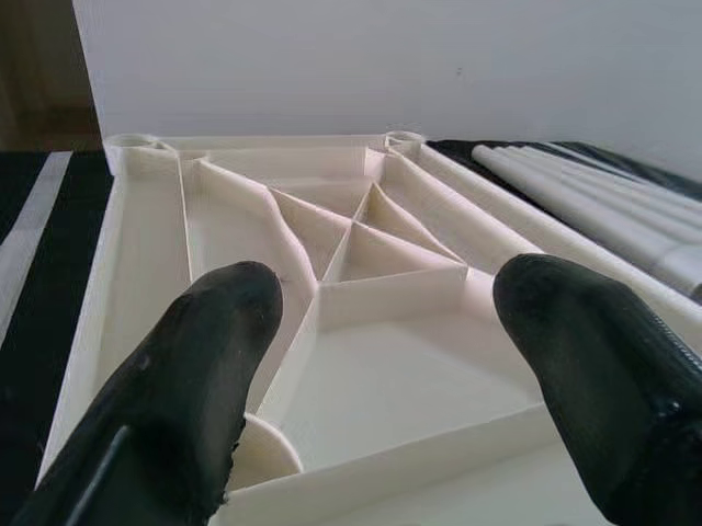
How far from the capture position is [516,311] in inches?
3.63

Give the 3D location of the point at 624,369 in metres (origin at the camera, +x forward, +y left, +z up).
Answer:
(0.064, -0.039, -0.016)

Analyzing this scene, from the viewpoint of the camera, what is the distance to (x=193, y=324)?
0.068 meters

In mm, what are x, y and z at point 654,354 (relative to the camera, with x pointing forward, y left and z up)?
(61, -41, -13)

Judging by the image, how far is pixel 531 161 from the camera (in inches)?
21.52

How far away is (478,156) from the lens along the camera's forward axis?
2.009 feet

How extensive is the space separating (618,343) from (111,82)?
2.328ft

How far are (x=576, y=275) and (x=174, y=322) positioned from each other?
68 millimetres

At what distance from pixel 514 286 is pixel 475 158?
1.869ft

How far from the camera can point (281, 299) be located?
102 mm

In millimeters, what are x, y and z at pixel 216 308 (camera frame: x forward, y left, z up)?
(73, 23, -8)

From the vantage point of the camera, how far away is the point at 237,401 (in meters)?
0.077

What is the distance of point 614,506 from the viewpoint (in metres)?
0.065

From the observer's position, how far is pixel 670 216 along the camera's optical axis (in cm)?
38.5

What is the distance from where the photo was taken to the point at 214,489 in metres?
0.066

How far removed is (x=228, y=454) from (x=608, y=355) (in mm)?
61

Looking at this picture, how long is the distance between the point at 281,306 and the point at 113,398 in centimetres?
4.6
